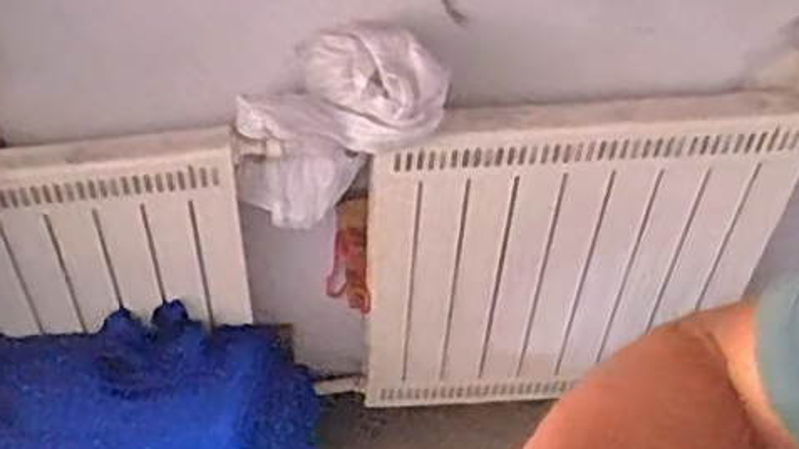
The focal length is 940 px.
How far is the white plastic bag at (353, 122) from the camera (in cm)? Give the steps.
Edges: (240, 197), (425, 46)
True span: about 30.9 cm
Span in pixels = sqrt((425 - 240)^2 + (197 - 46)^2) = 239 px
Depth = focal length * true span / span in pixels = 940 * 30.9 / 239 = 121.5 cm
